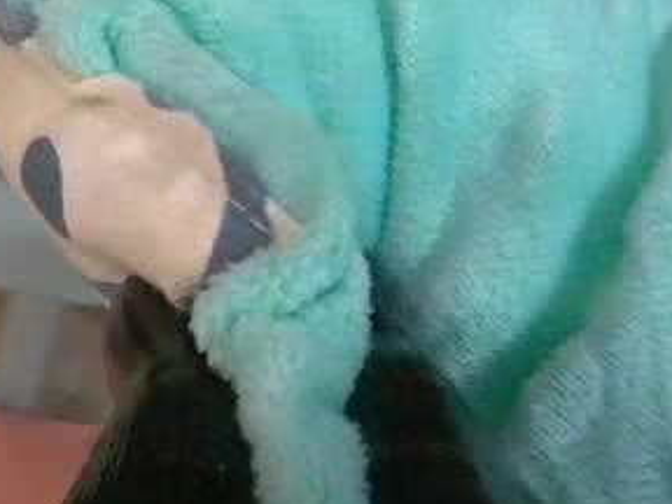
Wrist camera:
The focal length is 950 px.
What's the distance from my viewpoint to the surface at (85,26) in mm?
about 93 mm

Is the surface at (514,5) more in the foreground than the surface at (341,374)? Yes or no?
no

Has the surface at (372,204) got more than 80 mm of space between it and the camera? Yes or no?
yes

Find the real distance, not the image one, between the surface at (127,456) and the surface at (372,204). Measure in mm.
about 45 mm

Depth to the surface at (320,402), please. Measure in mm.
about 67 mm

